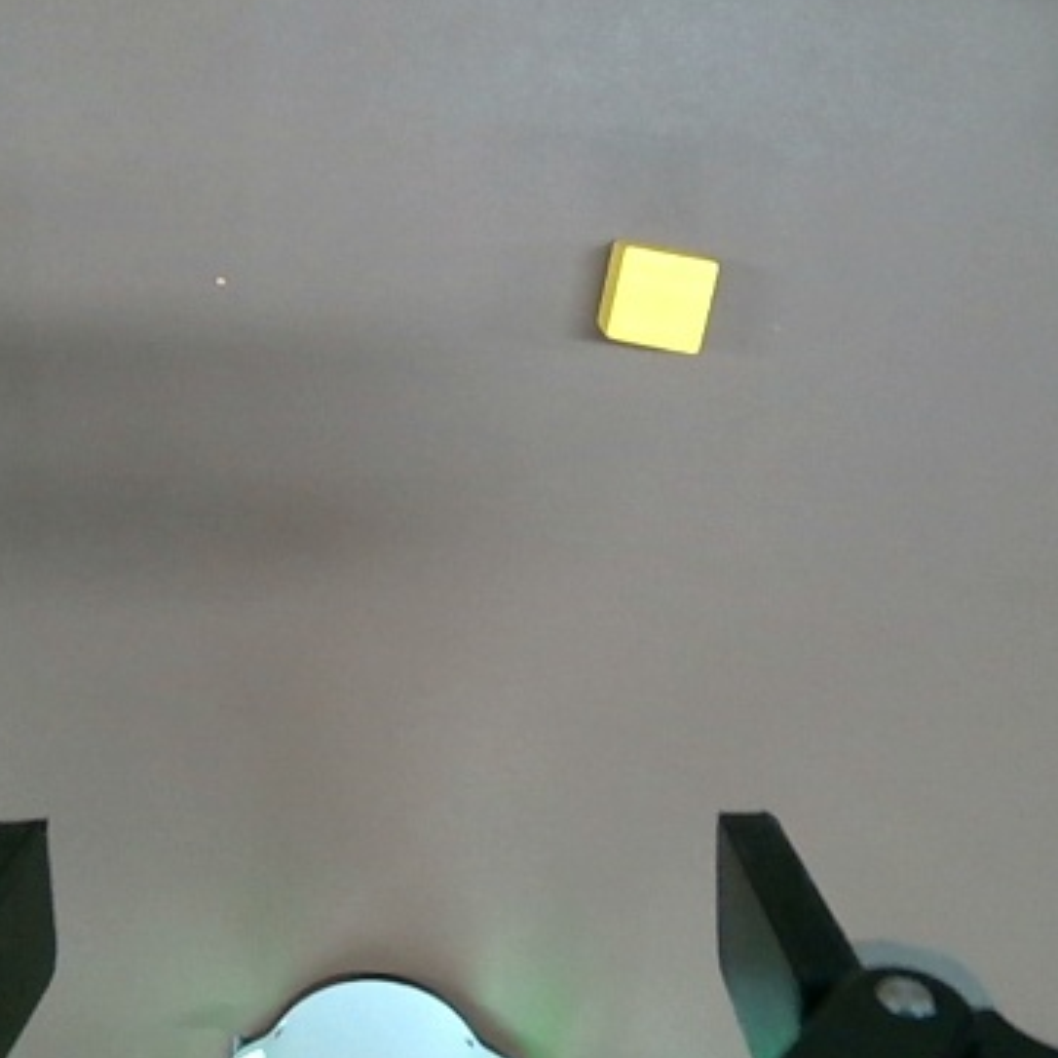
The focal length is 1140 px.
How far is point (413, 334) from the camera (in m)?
0.64
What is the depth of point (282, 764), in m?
0.70
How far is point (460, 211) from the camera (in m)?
0.62
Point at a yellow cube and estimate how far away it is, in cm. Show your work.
Position in the image: (659, 290)
Endpoints: (607, 288), (710, 308)
Apparent span = sqrt((710 - 607)^2 + (308 - 288)^2) = 105 px
Physical span ≈ 5.4 cm
Distance = focal length * physical span / apparent span = 1140 * 5.4 / 105 = 58.6 cm
